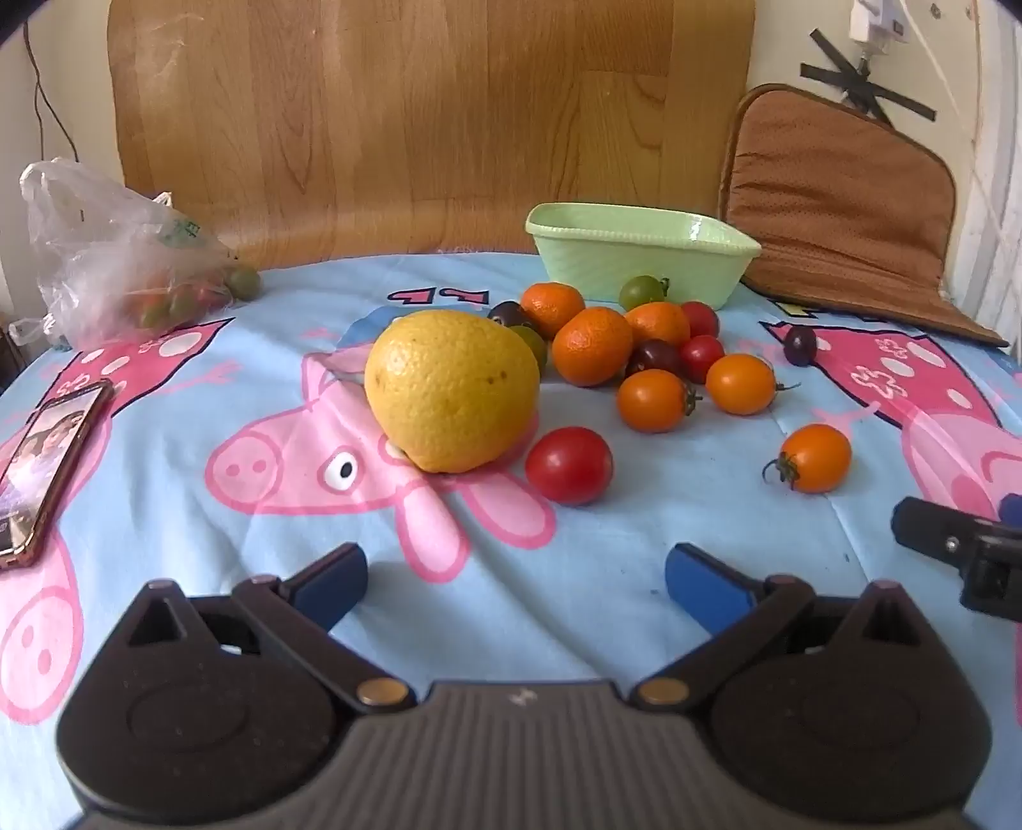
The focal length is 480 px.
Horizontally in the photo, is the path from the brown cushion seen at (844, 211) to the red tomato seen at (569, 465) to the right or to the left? left
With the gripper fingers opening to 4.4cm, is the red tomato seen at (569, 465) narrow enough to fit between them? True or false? True.
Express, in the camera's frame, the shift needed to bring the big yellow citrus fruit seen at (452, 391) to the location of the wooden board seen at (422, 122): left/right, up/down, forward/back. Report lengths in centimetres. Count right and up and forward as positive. -7.9, 30.5, 24.6
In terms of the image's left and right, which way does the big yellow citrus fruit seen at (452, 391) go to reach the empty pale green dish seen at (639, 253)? right
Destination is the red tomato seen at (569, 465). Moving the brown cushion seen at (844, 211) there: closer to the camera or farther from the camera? closer
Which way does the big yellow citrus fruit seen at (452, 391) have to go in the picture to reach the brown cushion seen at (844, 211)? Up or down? up
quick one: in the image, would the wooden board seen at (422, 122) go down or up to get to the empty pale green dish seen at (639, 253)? down
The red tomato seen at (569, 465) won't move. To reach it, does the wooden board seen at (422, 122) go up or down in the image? down
